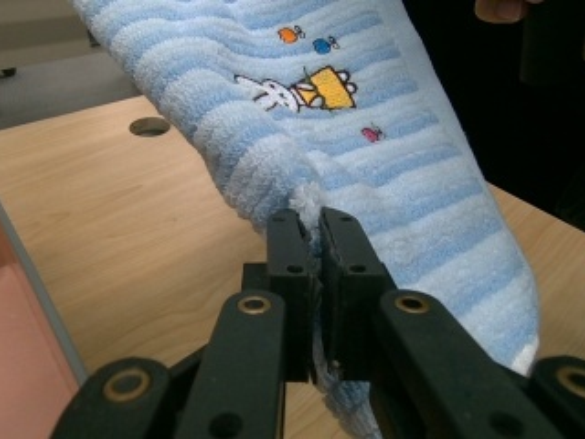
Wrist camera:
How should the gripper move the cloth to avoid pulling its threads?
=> Keep a gentle but firm pinch on the fabric and move it slowly without yanking.
What's the depth of the worktop at 127,227 in this frame?
=> 33.7 cm.
Please give distance of pixel 88,57 from the worktop at 127,227.
=> 207.0 cm.
I'd like the distance from the camera to pixel 333,346.
=> 8.4 cm.
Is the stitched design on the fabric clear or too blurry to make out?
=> Clear
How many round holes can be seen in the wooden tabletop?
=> There is one round hole in the tabletop.
Of the two, pixel 233,176 and the towel at 390,156, which one is farther back?
=> The towel at 390,156.
